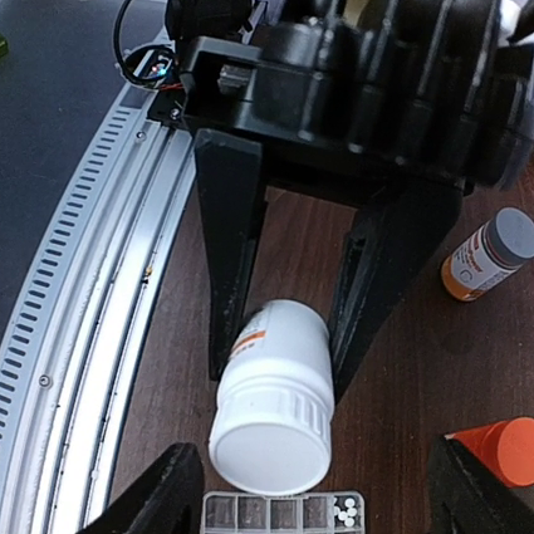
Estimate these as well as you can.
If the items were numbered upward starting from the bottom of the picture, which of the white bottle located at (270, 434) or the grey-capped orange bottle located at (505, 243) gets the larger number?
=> the grey-capped orange bottle
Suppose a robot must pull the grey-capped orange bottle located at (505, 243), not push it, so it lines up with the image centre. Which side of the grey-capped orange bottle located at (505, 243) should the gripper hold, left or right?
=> left
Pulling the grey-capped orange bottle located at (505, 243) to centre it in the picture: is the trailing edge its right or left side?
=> right
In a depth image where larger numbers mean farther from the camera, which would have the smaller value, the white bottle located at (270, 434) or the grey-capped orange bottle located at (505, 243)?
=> the white bottle
